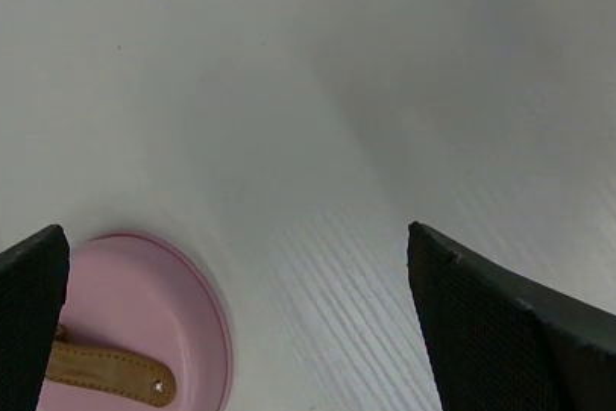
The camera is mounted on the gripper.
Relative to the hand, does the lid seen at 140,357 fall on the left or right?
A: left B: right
A
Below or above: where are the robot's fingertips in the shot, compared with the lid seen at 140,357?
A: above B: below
A
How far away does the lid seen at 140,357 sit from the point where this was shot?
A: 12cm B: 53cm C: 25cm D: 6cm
C
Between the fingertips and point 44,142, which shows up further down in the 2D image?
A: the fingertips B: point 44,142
A
